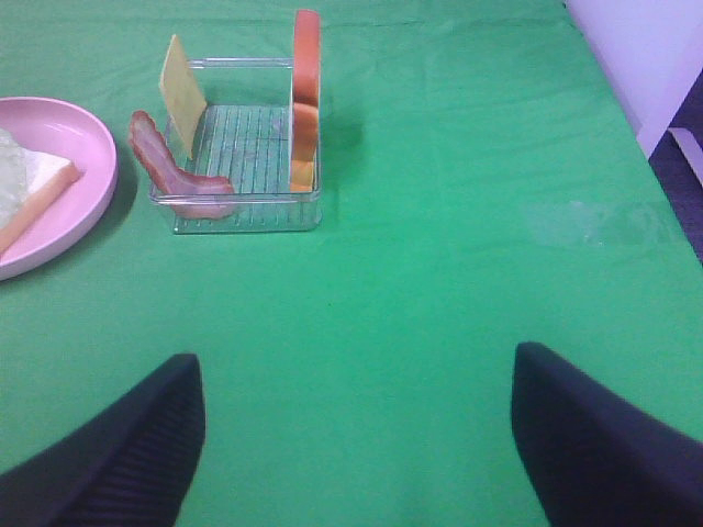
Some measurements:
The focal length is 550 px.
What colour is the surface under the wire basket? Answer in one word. Green
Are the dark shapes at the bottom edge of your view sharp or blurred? Blurred and out of focus
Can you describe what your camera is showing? A green surface holds a small wire rack with several items in it, next to a pink plate with food-like pieces, while two dark gripper fingers show at the bottom.
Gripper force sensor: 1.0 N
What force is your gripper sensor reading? The gripper force sensor reads 1.0 N.
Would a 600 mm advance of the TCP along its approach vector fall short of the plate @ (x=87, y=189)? No.
